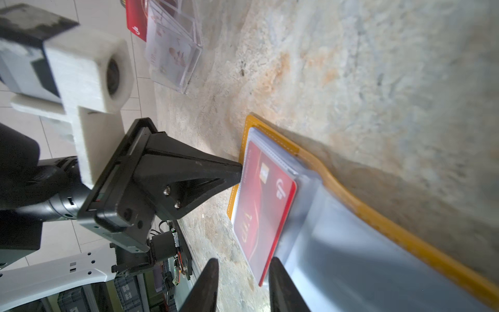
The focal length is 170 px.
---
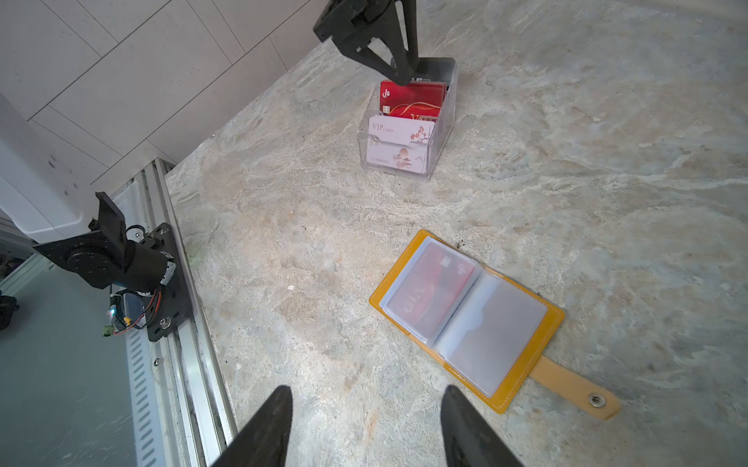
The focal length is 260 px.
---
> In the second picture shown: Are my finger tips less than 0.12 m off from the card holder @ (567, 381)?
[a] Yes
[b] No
b
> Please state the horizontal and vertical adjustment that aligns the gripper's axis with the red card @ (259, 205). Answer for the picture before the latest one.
Right: 0.014 m, up: 0.011 m.
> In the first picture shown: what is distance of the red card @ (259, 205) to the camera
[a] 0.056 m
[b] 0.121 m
b
